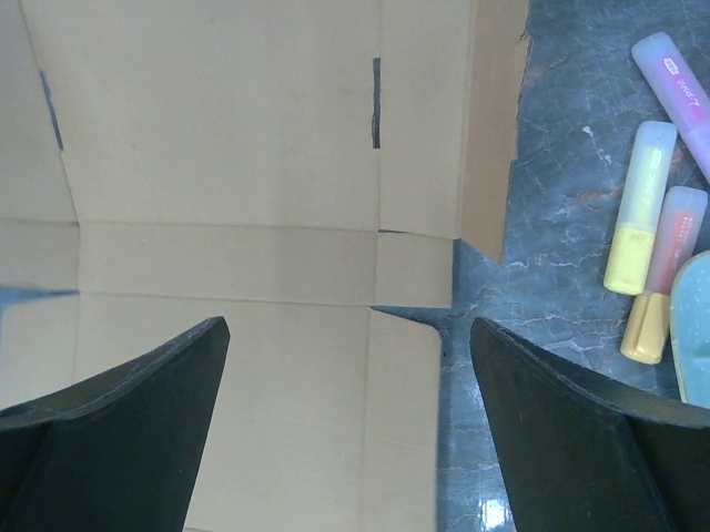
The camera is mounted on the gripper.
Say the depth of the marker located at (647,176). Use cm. Somewhere near 28.3 centimetres.
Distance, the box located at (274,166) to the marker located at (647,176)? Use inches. ~10.6 inches
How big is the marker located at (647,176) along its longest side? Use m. I make the marker located at (647,176) about 0.118 metres.
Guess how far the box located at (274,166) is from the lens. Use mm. 355 millimetres from the camera.
